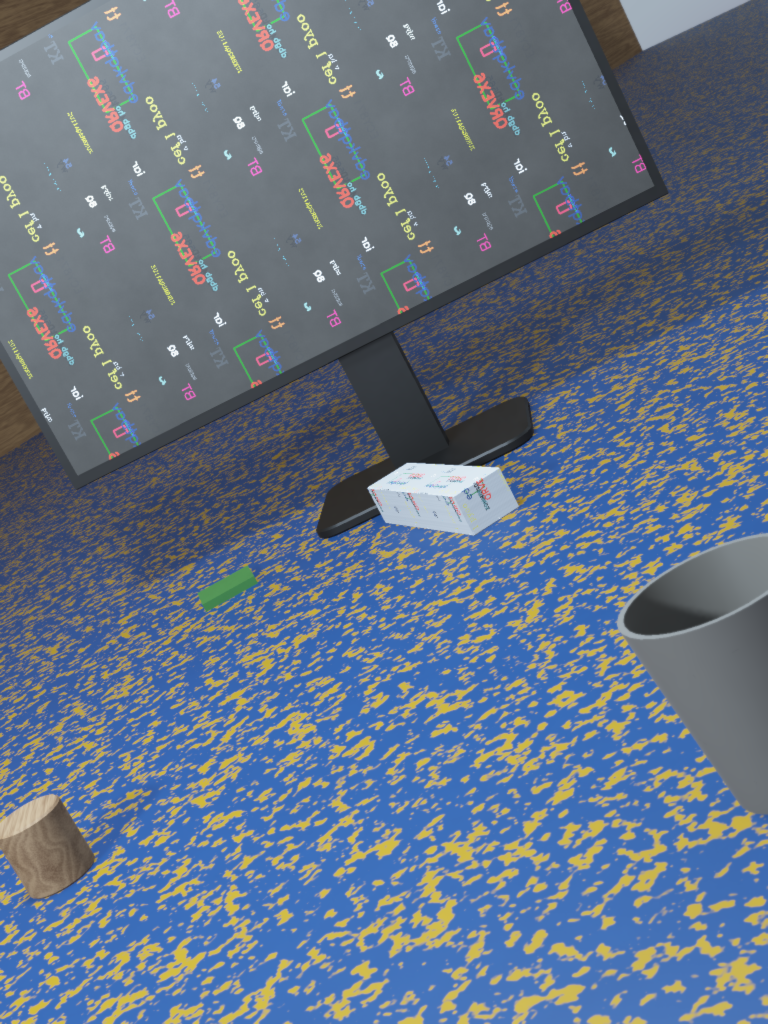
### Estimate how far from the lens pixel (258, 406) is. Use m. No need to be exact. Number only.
2.5

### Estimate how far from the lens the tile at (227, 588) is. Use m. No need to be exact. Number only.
1.5

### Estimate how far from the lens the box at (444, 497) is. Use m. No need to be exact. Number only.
1.3

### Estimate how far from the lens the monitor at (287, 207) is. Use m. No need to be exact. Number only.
1.6

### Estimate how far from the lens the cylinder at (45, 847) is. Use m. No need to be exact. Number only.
1.0

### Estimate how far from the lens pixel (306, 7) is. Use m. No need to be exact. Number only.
1.5

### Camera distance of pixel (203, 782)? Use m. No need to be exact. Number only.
1.1

